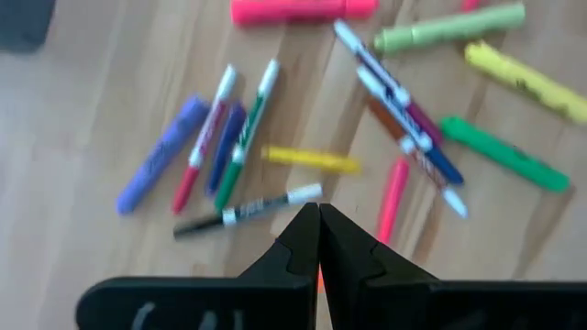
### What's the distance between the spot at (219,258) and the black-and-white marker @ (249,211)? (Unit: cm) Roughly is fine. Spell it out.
Five centimetres

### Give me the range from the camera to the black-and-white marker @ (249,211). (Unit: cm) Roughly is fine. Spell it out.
Twenty-six centimetres

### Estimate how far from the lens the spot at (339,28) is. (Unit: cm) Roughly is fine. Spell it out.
Twenty-five centimetres

